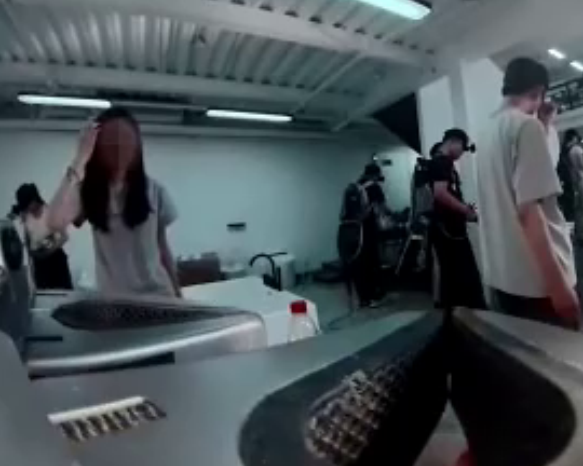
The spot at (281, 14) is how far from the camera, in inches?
107.3
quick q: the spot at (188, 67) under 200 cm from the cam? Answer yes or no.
no
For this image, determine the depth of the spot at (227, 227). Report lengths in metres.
5.432
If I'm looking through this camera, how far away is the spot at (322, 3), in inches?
98.5
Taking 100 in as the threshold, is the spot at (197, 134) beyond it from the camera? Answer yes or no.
yes
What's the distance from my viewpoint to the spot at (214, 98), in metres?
4.739
